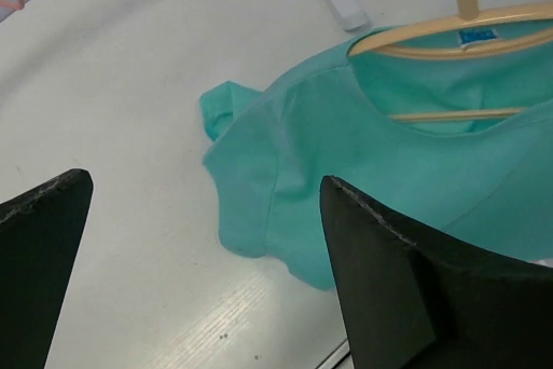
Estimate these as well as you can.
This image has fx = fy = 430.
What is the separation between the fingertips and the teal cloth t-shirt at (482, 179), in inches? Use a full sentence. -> The distance separating the teal cloth t-shirt at (482, 179) from the fingertips is 11 inches.
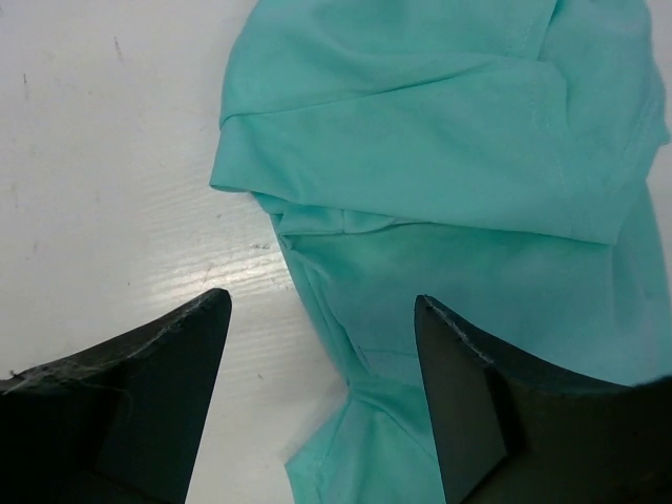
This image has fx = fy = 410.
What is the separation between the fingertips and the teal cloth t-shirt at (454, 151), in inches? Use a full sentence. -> The distance separating the teal cloth t-shirt at (454, 151) from the fingertips is 4 inches.
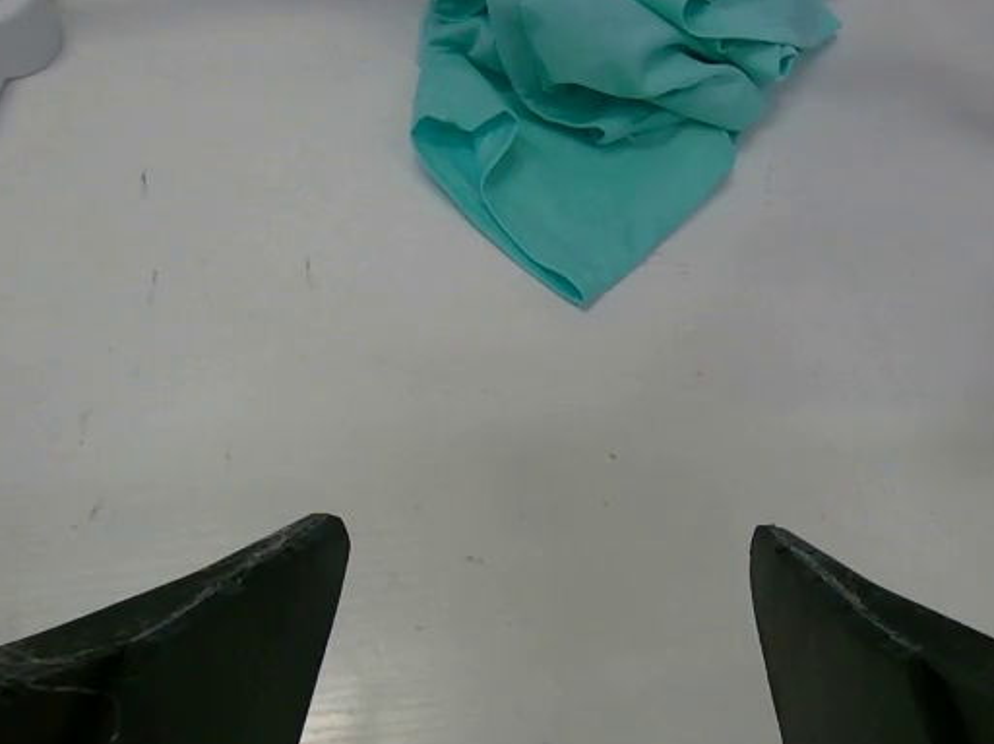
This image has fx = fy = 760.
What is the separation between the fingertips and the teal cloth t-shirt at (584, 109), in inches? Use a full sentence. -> The distance separating the teal cloth t-shirt at (584, 109) from the fingertips is 12 inches.
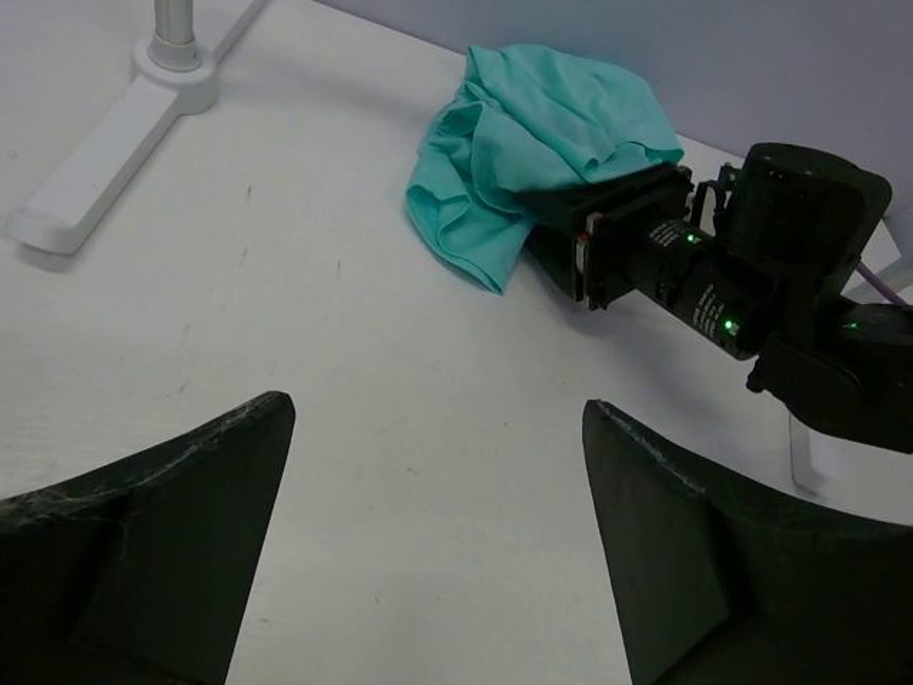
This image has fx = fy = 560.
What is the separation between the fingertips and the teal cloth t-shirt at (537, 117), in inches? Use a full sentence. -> The distance separating the teal cloth t-shirt at (537, 117) from the fingertips is 16 inches.
